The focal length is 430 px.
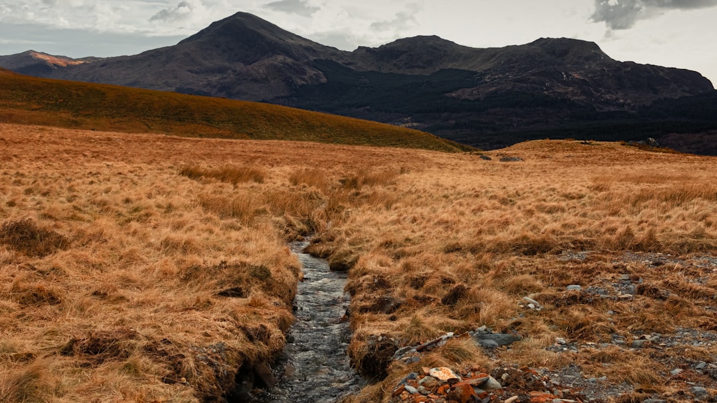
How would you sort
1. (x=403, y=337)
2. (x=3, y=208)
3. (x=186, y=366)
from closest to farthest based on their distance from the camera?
(x=186, y=366)
(x=403, y=337)
(x=3, y=208)

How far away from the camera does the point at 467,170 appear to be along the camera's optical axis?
4303cm

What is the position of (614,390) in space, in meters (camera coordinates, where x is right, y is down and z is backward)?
(3.46, 2.56, -5.82)

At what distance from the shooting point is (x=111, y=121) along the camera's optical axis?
218 ft

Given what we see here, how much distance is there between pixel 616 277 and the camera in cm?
1010

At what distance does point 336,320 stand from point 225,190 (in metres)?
14.9

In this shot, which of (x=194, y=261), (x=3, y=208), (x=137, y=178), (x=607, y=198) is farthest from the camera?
(x=137, y=178)

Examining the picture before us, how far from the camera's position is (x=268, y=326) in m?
9.05

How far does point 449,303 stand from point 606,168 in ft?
122

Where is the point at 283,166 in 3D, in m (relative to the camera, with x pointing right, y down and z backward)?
(-6.07, -2.78, -34.72)

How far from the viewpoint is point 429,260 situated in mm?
12938

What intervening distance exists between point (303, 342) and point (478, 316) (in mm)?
3785

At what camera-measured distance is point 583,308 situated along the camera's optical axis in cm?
865

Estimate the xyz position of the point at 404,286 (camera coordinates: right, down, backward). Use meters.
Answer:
(1.20, 2.21, -11.22)

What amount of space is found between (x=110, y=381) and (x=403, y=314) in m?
5.72

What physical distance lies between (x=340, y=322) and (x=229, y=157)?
3141 cm

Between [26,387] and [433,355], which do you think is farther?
[433,355]

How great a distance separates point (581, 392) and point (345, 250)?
415 inches

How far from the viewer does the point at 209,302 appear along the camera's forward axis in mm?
9508

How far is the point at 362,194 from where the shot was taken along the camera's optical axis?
2639 centimetres

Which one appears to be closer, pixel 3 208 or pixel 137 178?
pixel 3 208

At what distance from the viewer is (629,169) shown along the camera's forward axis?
123ft

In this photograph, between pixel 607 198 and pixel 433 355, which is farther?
pixel 607 198
